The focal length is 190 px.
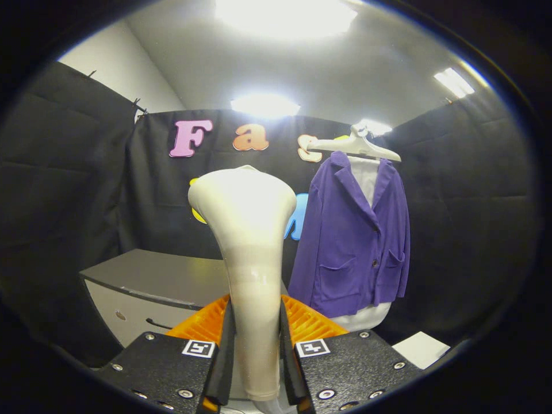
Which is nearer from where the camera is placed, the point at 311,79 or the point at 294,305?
the point at 294,305

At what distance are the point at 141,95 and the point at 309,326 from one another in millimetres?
1964

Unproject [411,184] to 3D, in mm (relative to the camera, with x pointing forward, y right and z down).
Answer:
(899, 813, -158)

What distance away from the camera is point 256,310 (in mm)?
101

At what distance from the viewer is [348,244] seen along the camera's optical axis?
20.85 inches

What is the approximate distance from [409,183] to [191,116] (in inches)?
56.90

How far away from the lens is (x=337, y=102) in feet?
7.898

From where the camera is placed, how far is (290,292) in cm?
56.2

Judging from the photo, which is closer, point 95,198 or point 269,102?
point 95,198

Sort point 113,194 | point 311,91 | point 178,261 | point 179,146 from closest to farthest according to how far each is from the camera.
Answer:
point 178,261 → point 113,194 → point 179,146 → point 311,91

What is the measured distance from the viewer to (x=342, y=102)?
2.392 m

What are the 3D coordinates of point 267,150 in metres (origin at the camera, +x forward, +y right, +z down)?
(1.109, -0.048, -0.399)

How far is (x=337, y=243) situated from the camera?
0.527m

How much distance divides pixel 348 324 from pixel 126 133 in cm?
159.1

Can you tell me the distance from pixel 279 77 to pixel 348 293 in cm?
261.5

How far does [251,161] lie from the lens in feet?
3.551

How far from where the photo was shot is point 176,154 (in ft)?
3.167
